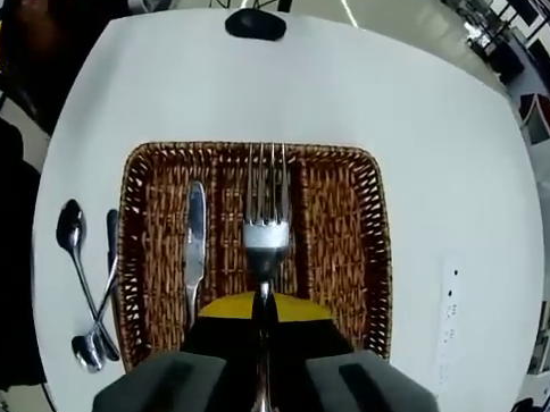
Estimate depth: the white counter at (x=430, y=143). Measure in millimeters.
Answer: Approx. 321 mm.
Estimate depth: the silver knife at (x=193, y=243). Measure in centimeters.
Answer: Approx. 23 cm.
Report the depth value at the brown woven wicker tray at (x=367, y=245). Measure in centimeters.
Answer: Approx. 25 cm.
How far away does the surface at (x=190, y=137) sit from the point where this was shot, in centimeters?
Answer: Approx. 26 cm.
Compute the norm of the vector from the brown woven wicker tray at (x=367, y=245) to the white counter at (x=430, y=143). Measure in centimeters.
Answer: Approx. 22 cm.
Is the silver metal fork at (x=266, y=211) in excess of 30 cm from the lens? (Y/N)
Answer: N.
